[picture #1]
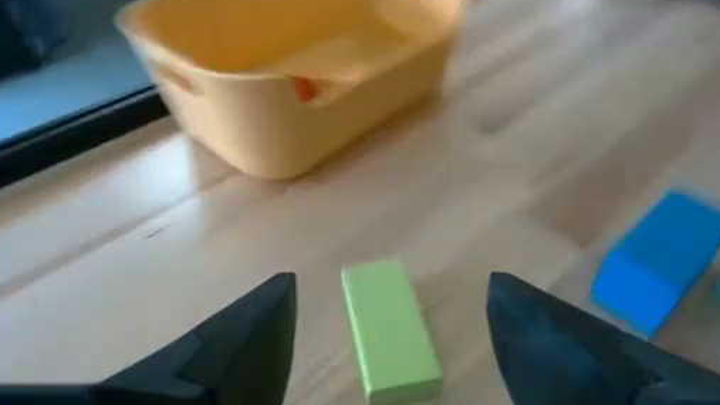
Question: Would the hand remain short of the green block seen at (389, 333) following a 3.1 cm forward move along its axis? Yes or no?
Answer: Yes

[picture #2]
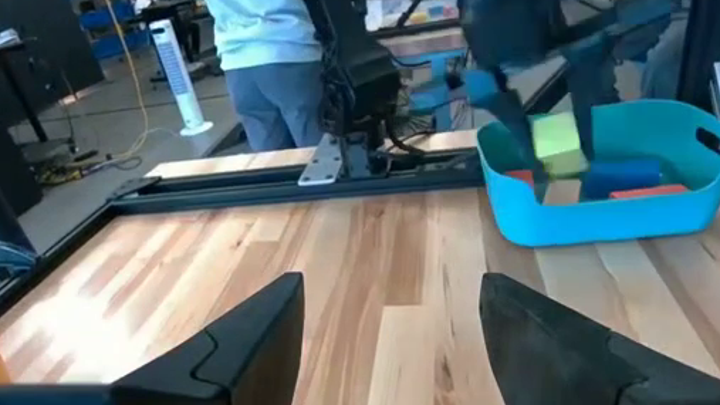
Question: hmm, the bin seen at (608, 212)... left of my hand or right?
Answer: Right

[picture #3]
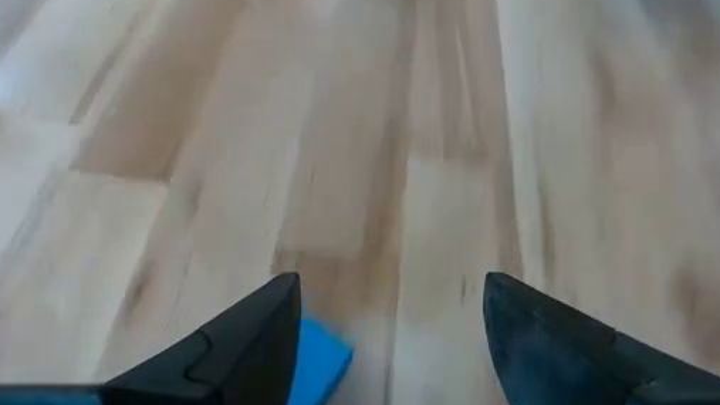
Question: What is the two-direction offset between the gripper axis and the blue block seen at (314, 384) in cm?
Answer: 2.1 cm left / 3.2 cm down

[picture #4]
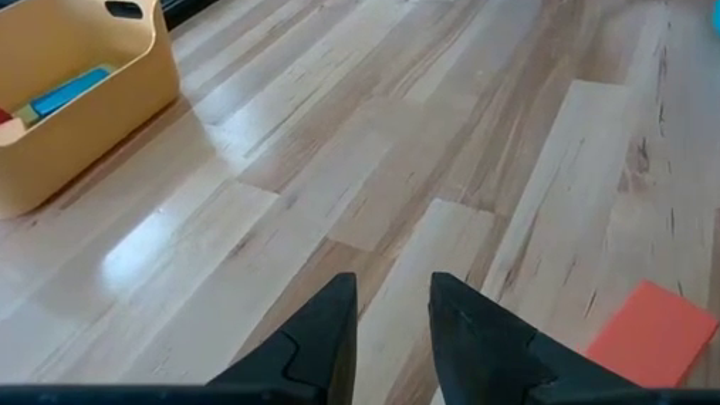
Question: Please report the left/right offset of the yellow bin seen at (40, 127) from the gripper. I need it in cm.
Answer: 20.8 cm left

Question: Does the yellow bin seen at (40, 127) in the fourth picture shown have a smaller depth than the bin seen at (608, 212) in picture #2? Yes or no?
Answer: Yes

